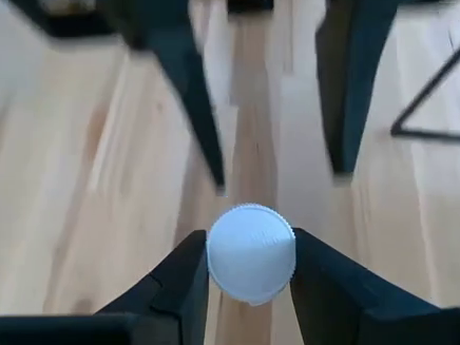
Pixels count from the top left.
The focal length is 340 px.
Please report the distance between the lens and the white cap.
9.4 cm.
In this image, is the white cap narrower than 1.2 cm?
Nope.
